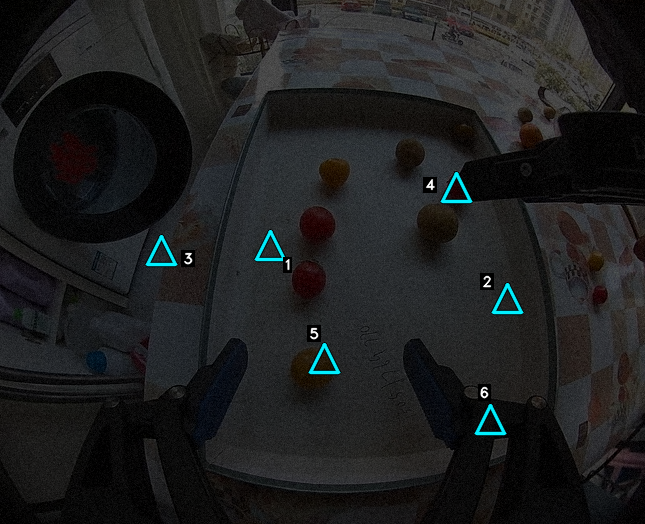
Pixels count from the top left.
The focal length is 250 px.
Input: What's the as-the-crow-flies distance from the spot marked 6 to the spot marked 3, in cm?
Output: 98.4 centimeters
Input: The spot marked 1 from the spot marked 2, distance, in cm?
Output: 17.5 centimeters
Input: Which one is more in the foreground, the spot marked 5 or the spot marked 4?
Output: the spot marked 5
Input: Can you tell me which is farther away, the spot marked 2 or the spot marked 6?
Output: the spot marked 2
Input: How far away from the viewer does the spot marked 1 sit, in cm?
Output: 16.3 centimeters
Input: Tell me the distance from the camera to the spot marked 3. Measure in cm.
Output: 77.6 centimeters
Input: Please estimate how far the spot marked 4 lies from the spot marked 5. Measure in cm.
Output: 15.1 centimeters
